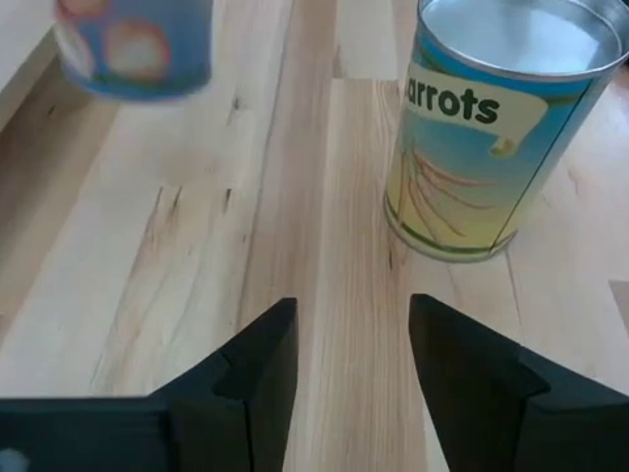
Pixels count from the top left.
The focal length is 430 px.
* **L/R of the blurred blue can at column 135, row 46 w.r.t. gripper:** Left.
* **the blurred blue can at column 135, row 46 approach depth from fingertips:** 0.089 metres.
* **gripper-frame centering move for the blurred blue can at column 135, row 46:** Left 0.082 metres / up 0.071 metres.
